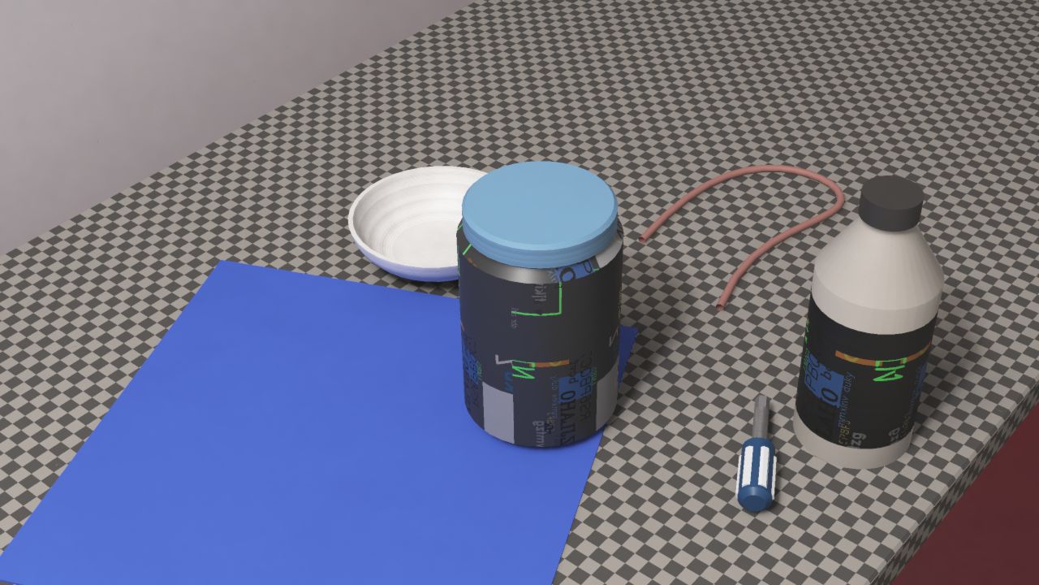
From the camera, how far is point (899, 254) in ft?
2.31

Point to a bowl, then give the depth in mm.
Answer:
[413,221], 953 mm

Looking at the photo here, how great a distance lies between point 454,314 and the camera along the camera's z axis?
2.896 feet

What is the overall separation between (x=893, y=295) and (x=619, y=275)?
138mm

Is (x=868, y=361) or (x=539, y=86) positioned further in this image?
(x=539, y=86)

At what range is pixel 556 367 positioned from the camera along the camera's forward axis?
746 mm

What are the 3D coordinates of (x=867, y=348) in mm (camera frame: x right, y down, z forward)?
(175, 28, 724)

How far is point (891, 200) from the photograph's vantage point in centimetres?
69.8

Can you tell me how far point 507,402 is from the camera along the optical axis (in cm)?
76.6

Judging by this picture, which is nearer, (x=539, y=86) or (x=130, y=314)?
(x=130, y=314)

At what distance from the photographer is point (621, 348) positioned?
85.4 cm

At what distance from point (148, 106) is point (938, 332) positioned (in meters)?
0.75

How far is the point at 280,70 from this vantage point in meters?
1.40

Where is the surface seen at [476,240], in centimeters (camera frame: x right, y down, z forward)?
(-2.2, -2.6, 72.0)

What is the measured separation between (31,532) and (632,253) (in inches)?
15.98

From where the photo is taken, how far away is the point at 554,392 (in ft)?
2.48

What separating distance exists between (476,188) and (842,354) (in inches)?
8.09

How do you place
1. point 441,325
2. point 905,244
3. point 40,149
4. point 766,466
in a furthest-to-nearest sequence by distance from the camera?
point 40,149
point 441,325
point 766,466
point 905,244
